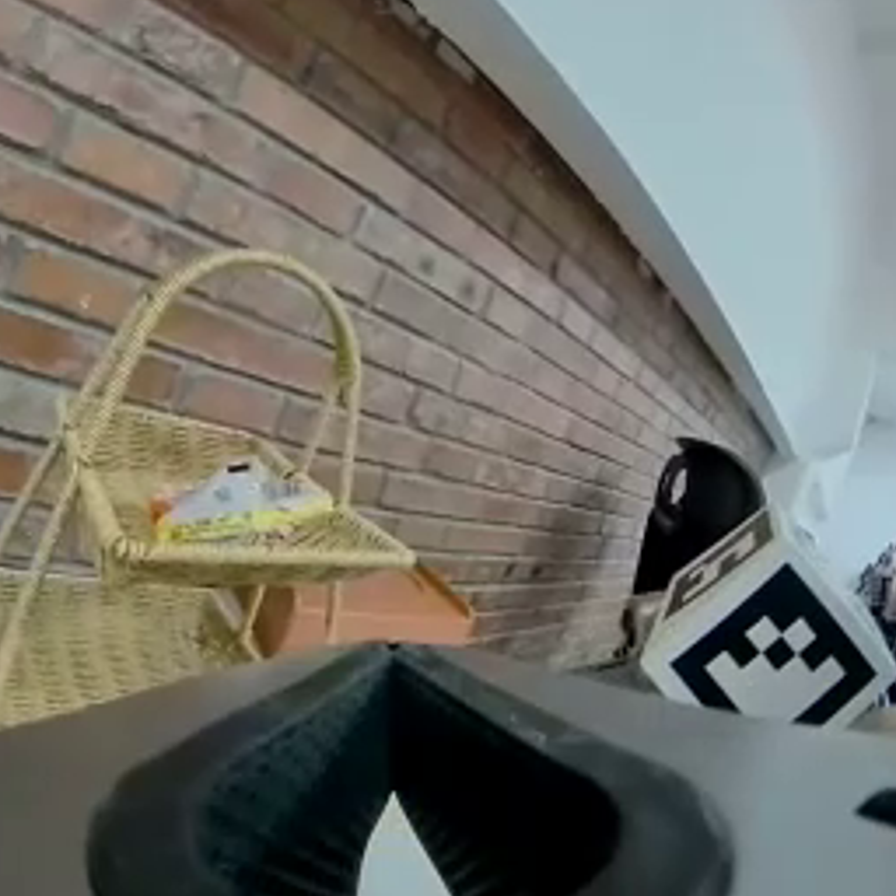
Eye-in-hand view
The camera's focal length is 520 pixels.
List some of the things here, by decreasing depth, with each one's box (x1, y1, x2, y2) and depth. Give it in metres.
1. orange box: [256, 567, 476, 654], 0.583 m
2. yellow snack packet: [150, 458, 332, 542], 0.221 m

